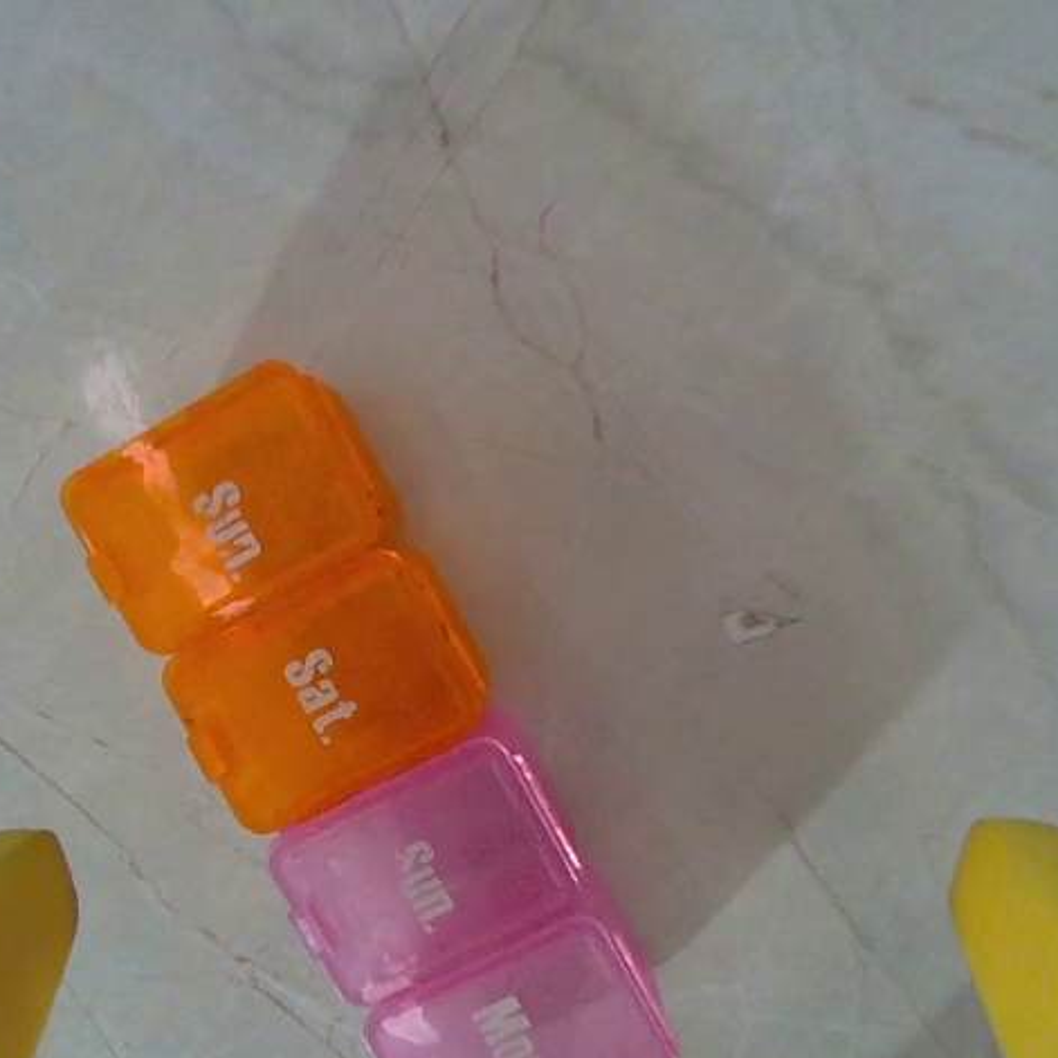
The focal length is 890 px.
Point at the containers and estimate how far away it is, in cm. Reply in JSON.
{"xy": [358, 742], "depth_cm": 12.5}
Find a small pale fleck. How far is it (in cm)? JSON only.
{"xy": [755, 623], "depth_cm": 13.8}
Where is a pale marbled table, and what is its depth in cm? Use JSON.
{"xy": [908, 270], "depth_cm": 13.2}
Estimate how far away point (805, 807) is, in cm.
14.0
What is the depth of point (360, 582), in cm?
12.4
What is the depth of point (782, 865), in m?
0.141
